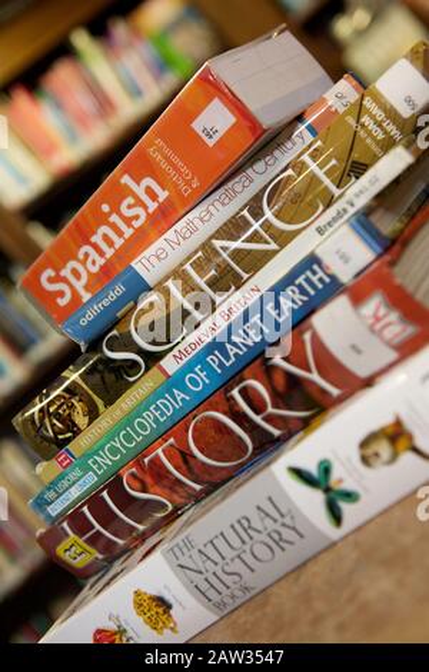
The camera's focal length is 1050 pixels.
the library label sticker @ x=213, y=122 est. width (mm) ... 24
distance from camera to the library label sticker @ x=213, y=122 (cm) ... 63
